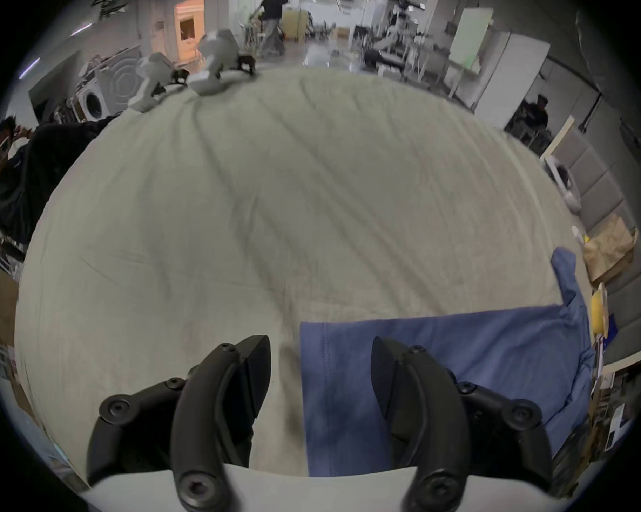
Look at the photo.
<question>What's the distance to point 209,109 from the camera position? Roughly is fine.</question>
<answer>about 10 inches</answer>
<question>Give the depth of point 468,116 relative to the camera. Roughly is fine.</question>
<answer>about 17 inches</answer>
<question>Need depth of point 388,168 from the camera. Roughly is fine.</question>
<answer>about 8 inches</answer>
